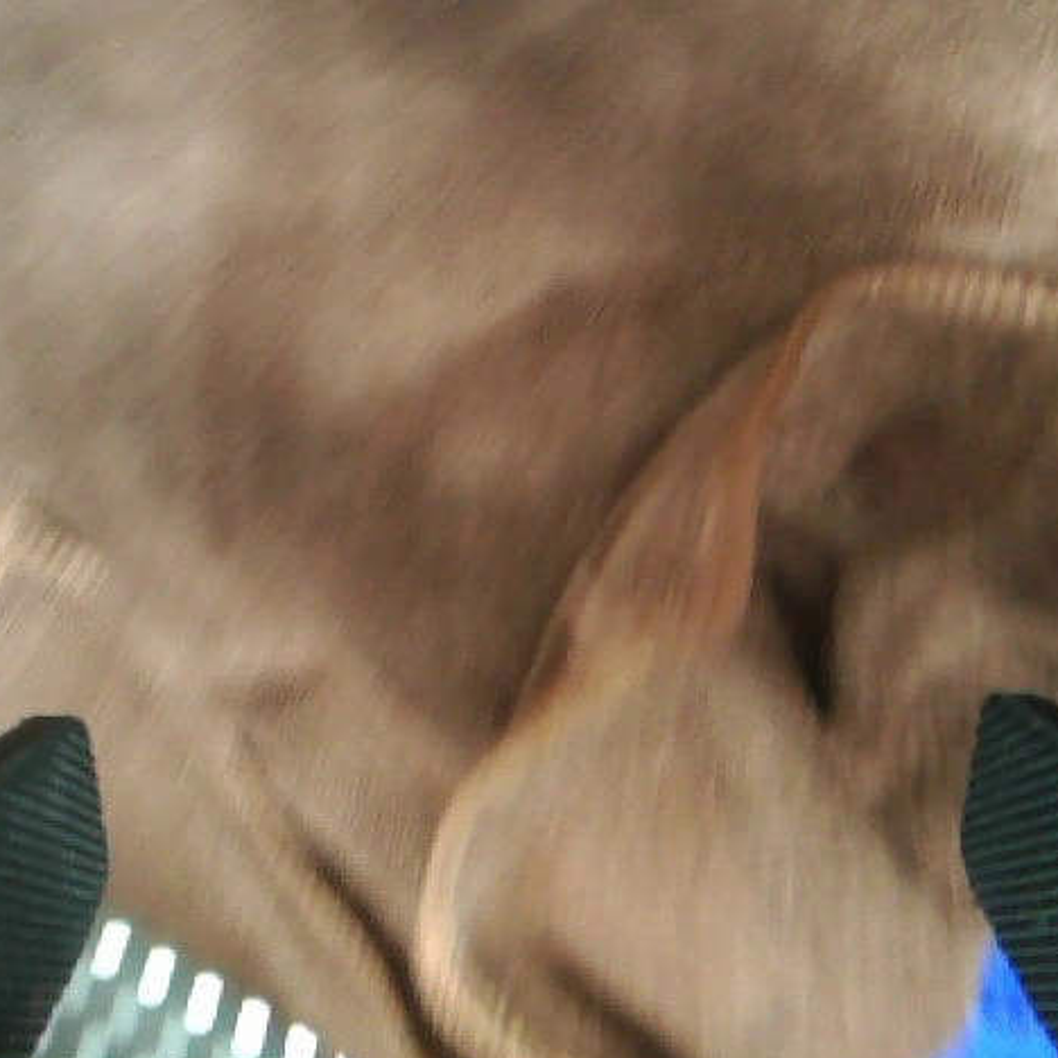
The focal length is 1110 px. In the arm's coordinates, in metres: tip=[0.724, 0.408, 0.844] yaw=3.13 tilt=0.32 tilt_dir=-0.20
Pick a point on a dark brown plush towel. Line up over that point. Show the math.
Dark brown plush towel: pixel (484, 430)
Where the gripper would land: (605, 646)
Error right in the image ≈ -0.023 m
Error up in the image ≈ 0.026 m
Image right, in the arm's axes = (cos(yaw), sin(yaw)) = (cos(3.13), sin(3.13)) = (-1.000, 0.012)
Image up, in the arm's axes = (-sin(yaw), cos(yaw)) = (-0.012, -1.000)
Move = error right * image right + error up * image up = -0.023 * (-1.000, 0.012) + 0.026 * (-0.012, -1.000) = (0.023, -0.026) m
Target = tip + move = (0.724, 0.408) + (0.023, -0.026) = (0.747, 0.382) m
Length of the move = sqrt(0.023^2 + (-0.026)^2) = 0.035 m
Lined up before the move (within 0.02 m)? 0.035 >= 0.02, so no
